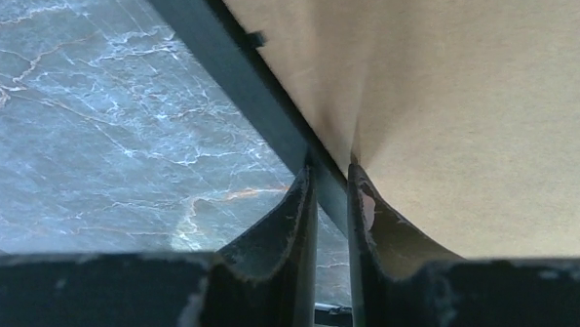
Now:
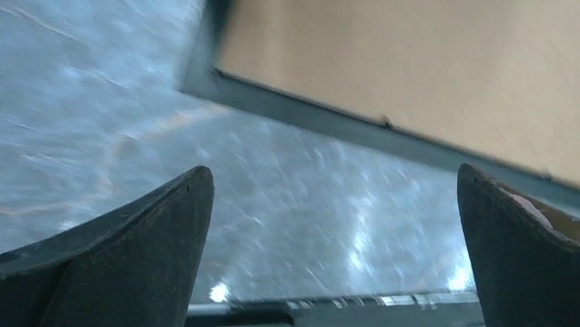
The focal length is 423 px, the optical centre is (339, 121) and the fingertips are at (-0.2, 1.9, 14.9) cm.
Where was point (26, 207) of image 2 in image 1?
[136, 231]
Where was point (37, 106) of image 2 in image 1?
[110, 173]
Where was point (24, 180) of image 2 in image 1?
[125, 216]
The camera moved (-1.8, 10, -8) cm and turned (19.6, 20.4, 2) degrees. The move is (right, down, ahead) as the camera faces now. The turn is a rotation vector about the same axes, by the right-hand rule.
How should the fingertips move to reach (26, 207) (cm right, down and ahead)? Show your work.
In image 1: (136, 231)
Lens distortion: small
Without the rotation = (136, 231) rotated by (-19.6, -20.4, -2) degrees = (-172, 502)
Disparity in y = 502 - 207 = 295 px
Pixels from centre = 502 - 121 = 381 px
Depth = (focal length × move down - pixels from centre × move ahead) / disparity = (423 × 10 - 381 × (-8)) / 295 = (4230 - (-3048)) / 295 = 7278 / 295 = 24.7 cm
Right of the camera ≈ -18.5 cm
Down from the camera ≈ 5.1 cm
Offset = (right, down, depth) - fingertips = (-18.5, 5.1, 24.7) - (-0.2, 1.9, 14.9) = (-18.3, 3.2, 9.8) cm
Between the fingers? no
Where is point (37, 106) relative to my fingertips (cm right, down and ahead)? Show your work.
In image 1: (110, 173)
Lens distortion: small
Without the rotation = (110, 173) rotated by (-19.6, -20.4, -2) degrees = (-200, 404)
Disparity in y = 404 - 106 = 298 px
Pixels from centre = 404 - 121 = 283 px
Depth = (focal length × move down - pixels from centre × move ahead) / disparity = (423 × 10 - 283 × (-8)) / 298 = (4230 - (-2264)) / 298 = 6494 / 298 = 21.8 cm
Right of the camera ≈ -15.8 cm
Down from the camera ≈ -0.8 cm
Offset = (right, down, depth) - fingertips = (-15.8, -0.8, 21.8) - (-0.2, 1.9, 14.9) = (-15.6, -2.7, 6.9) cm
Between the fingers? no
